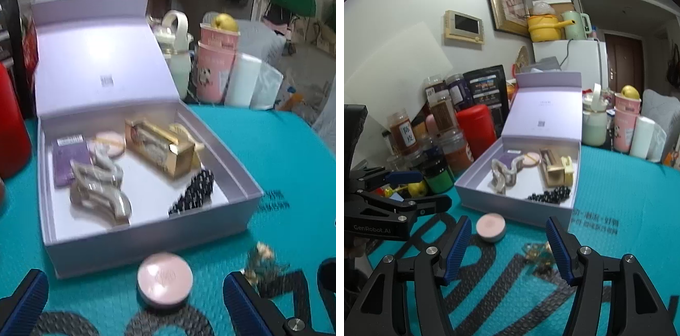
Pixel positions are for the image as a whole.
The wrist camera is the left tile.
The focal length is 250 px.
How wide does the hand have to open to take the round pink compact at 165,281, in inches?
2.0 inches.
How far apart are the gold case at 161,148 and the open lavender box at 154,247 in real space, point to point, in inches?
5.5 inches.
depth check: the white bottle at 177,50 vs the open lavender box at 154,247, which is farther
The white bottle.
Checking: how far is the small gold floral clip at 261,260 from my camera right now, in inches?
8.5 inches.
